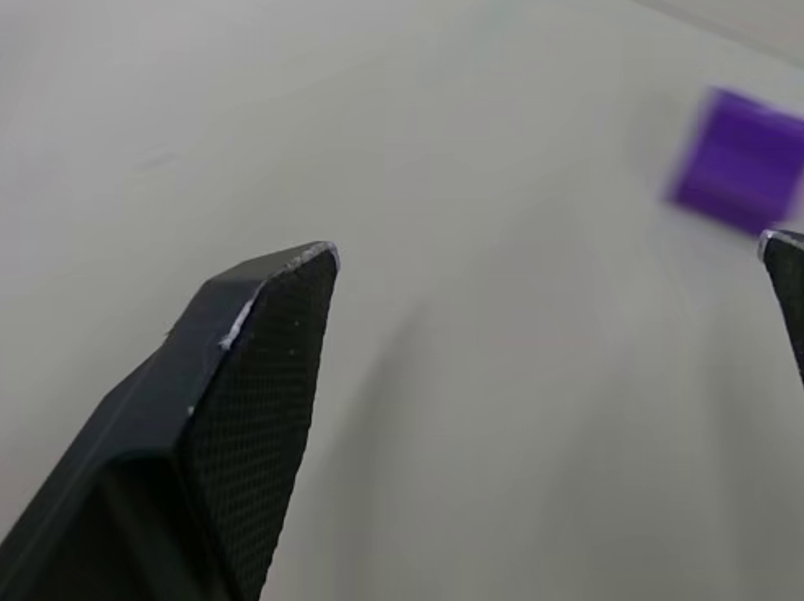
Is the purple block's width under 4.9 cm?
Yes.

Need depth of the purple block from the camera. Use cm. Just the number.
16.2

